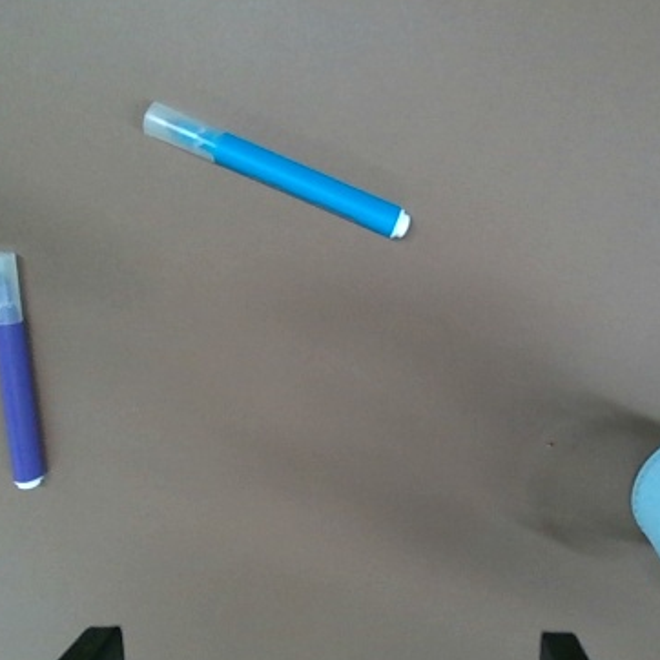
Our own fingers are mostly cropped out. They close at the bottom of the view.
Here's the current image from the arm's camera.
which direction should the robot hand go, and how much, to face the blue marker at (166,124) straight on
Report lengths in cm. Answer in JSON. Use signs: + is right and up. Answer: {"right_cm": -9.2, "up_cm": 16.5}
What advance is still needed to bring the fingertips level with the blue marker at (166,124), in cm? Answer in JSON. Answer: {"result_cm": 19.1}
